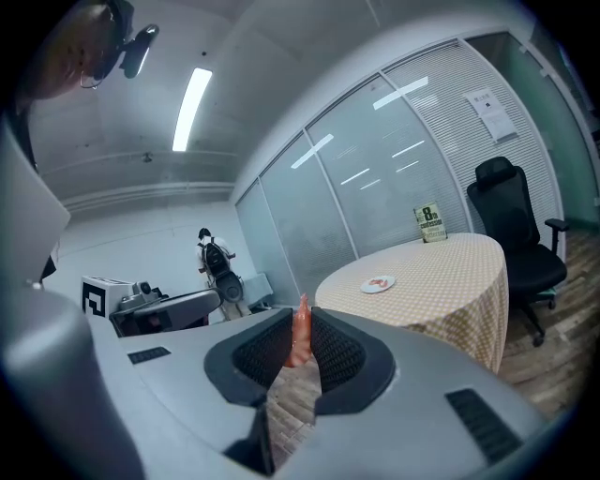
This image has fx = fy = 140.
farther one between the spot at pixel (271, 189) and the spot at pixel (220, 191) = the spot at pixel (220, 191)
distance between the spot at pixel (172, 184) and the spot at pixel (361, 184) = 2.9 meters
distance between the spot at pixel (259, 293) and the small sign at (429, 225) = 2.6 meters
